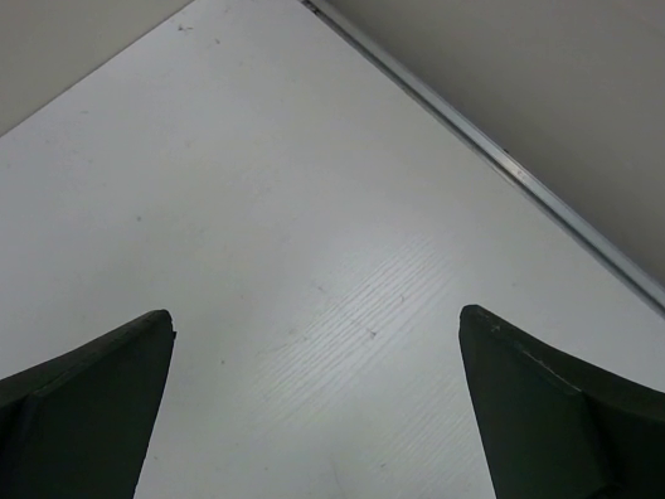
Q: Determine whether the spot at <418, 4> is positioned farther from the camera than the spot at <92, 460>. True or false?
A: True
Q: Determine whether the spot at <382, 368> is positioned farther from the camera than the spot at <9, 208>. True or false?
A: False
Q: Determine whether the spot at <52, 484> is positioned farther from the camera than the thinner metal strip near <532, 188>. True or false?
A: False
